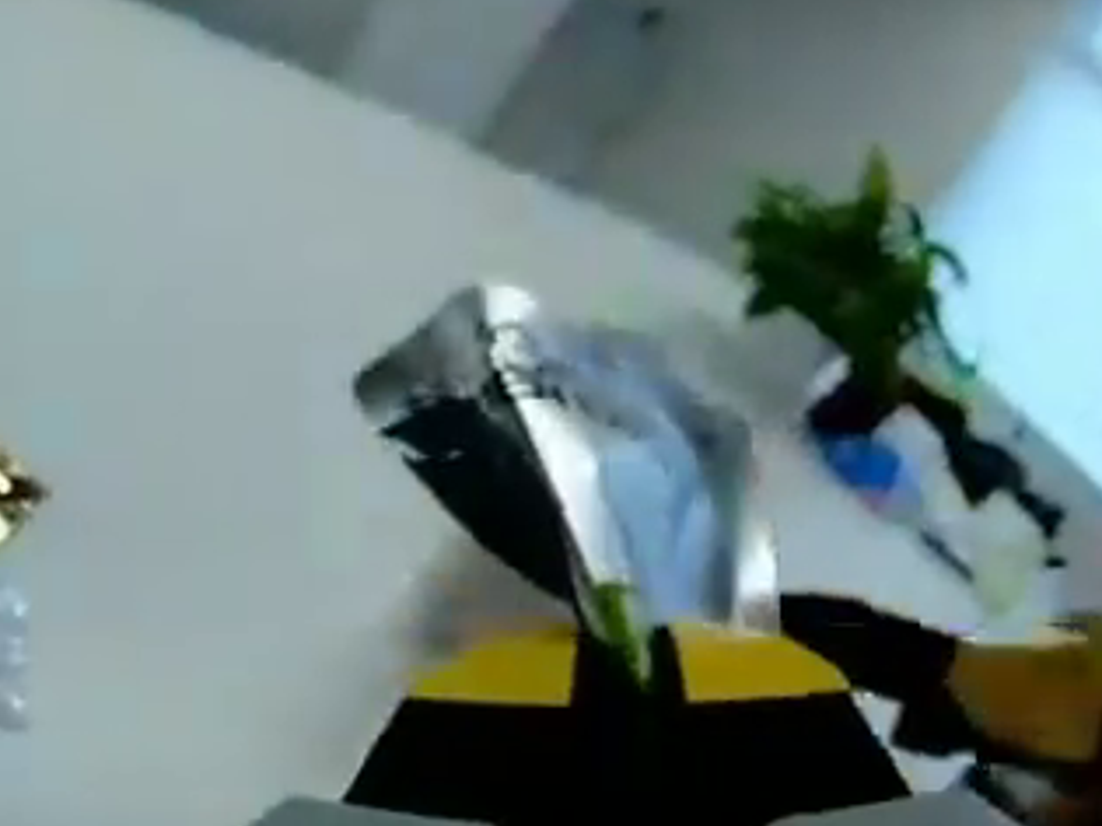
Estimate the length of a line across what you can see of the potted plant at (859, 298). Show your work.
Actual span ~ 36.9 cm
Opposite edges: (796, 185), (914, 396)
Span in the image = sqrt((914 - 796)**2 + (396 - 185)**2) = 242 px
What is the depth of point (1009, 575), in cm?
100.2
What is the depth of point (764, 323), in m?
1.057
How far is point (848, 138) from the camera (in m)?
2.492
